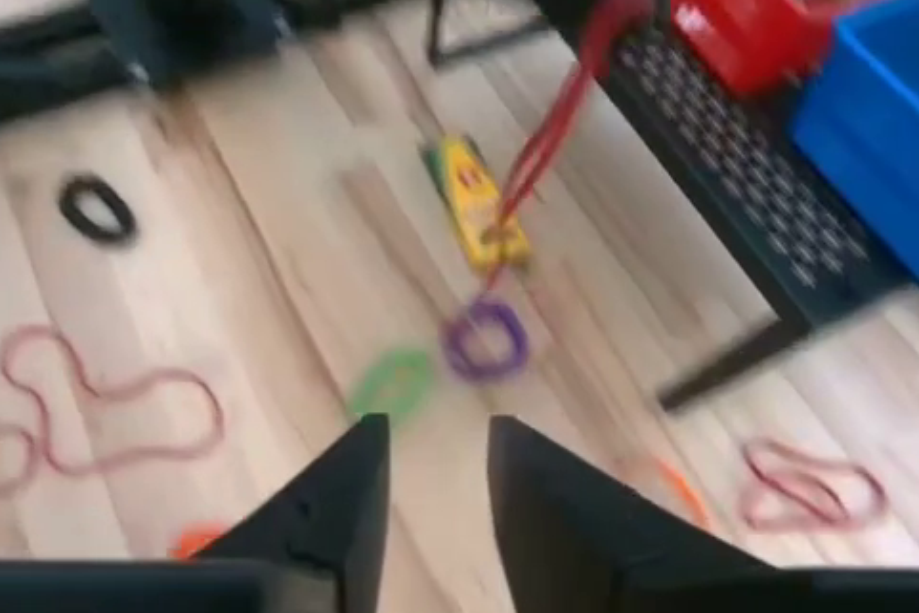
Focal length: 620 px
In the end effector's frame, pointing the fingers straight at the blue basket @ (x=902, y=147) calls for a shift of 18 cm to the right and 4 cm up.
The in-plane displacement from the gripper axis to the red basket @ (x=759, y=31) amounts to 14 cm to the right and 8 cm up.
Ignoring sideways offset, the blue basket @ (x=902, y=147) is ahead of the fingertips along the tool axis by 15 cm.
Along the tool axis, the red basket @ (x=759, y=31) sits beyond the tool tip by 19 cm.
